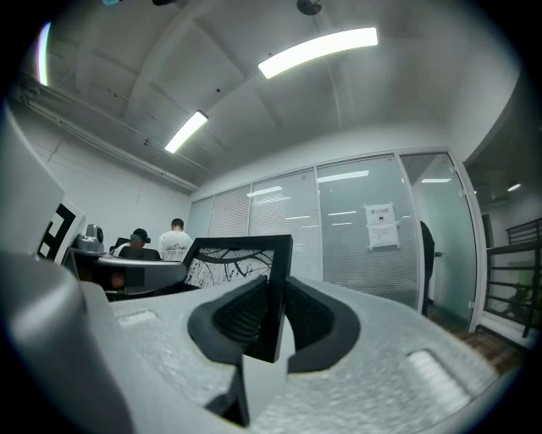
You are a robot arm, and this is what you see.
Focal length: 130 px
Would you say pixel [300, 155] lies more than 20 ft from where the camera is? No.
Which would the camera see as farther away: pixel [310, 136] or pixel [193, 214]? Answer in a sentence. Of pixel [310, 136] and pixel [193, 214], the more distant from the viewpoint is pixel [193, 214].
Please report the distance between the lens and pixel [351, 112]. [feet] Answer in a sentence. From the viewpoint of this photo, pixel [351, 112] is 5.8 ft away.
how far away is pixel [166, 158] from the camera in this shot
[feet] Answer in a sentence. Pixel [166, 158] appears at a camera distance of 10.1 ft.
What is the depth value of pixel [286, 164] in feet? Answer in a sentence. From the lens, pixel [286, 164] is about 7.1 ft away.
Tell me the distance from the camera to pixel [241, 191]. [feet] Answer in a sentence. From where the picture was taken, pixel [241, 191] is about 8.2 ft away.
Report the point-to-point distance between pixel [310, 136] and pixel [241, 191]. [feet] Answer in a sentence. A straight line from pixel [310, 136] to pixel [241, 191] would be 5.4 ft long.
